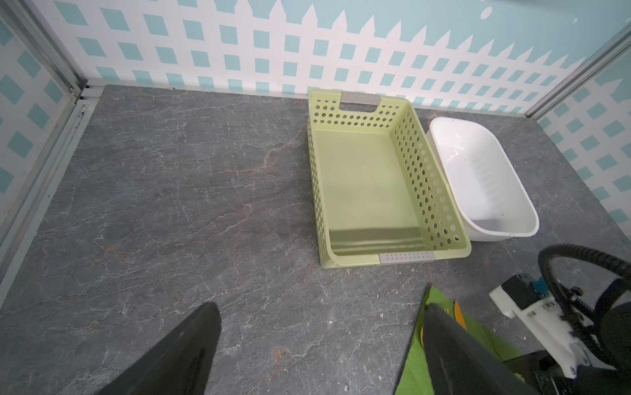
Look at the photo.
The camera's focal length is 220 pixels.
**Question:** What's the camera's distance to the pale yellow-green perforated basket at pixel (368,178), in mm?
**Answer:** 430 millimetres

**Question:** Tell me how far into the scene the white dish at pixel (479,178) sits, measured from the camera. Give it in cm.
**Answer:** 49.0 centimetres

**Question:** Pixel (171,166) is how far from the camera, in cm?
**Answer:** 36.5 centimetres

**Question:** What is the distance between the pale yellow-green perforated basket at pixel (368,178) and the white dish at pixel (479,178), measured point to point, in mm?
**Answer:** 265 millimetres

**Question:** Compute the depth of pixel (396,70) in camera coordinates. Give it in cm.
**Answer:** 53.0 centimetres

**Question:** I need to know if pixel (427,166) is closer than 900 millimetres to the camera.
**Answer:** Yes

